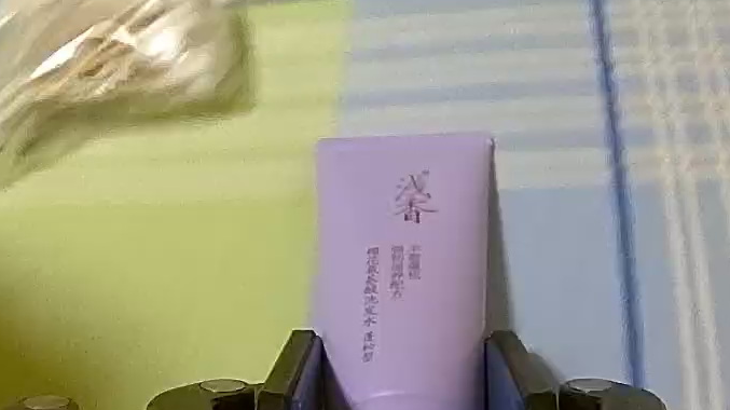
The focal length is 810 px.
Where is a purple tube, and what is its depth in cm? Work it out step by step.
Position in the image: (401, 281)
Endpoints: (326, 348), (480, 350)
Size in pixels = sqrt((480 - 326)^2 + (350 - 348)^2) = 154 px
True size: about 2.6 cm
Distance from the camera = focal length * true size / size in pixels = 810 * 2.6 / 154 = 13.7 cm
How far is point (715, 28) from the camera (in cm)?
22.1
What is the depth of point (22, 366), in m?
0.193
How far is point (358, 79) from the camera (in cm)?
23.2
